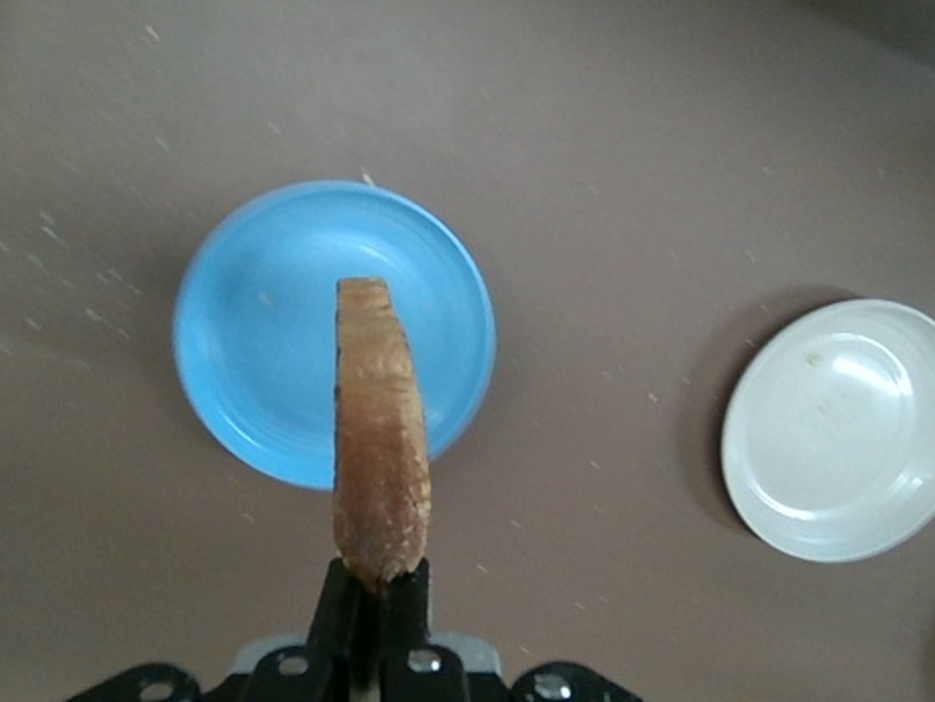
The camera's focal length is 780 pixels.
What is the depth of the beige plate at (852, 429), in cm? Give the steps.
Real size ≈ 19.8 cm
Edges: (773, 544), (925, 315)
Size in the image = √((925 - 773)² + (544 - 315)²) = 275 px
Distance from the camera = focal length × real size / size in the image = 780 × 19.8 / 275 = 56.2 cm
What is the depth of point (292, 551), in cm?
54.1
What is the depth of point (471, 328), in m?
0.507
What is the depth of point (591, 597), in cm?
58.0
